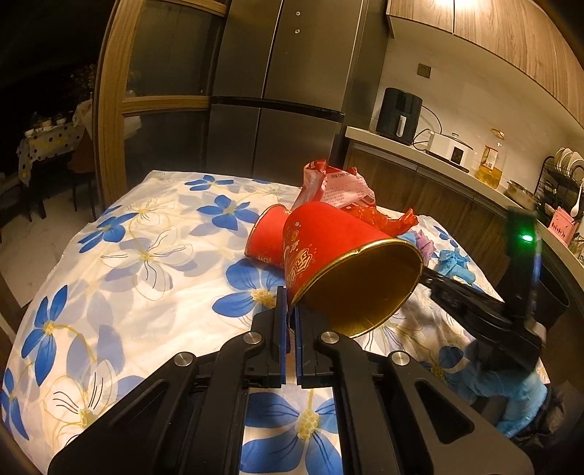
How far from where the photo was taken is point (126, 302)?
0.16 metres

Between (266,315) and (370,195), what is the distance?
0.964 ft

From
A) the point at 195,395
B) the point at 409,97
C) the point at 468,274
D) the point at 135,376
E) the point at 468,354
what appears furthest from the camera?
the point at 409,97

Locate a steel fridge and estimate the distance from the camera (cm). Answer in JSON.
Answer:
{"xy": [277, 95], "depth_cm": 81.5}

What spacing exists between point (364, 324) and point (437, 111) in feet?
4.94

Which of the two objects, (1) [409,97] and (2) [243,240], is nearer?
(2) [243,240]

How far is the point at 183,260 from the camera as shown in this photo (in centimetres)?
22.4

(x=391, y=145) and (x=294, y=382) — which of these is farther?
(x=391, y=145)

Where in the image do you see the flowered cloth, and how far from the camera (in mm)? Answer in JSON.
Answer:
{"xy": [128, 263], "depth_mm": 195}

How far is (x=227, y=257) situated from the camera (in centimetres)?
24.7

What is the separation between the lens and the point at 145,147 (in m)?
0.90

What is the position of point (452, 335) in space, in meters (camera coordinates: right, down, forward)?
(0.197, 0.117, 0.202)

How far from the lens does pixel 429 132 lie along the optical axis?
3.236 feet

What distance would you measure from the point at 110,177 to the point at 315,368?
1.08 m

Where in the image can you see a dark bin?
(551,292)

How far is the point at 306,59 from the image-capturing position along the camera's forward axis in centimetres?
69.0

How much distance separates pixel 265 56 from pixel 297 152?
0.49 meters

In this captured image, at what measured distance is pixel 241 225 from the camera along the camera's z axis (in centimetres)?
31.1

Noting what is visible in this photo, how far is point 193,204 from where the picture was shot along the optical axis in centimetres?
33.6

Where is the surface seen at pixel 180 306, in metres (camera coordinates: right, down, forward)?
(-0.095, 0.059, 0.174)
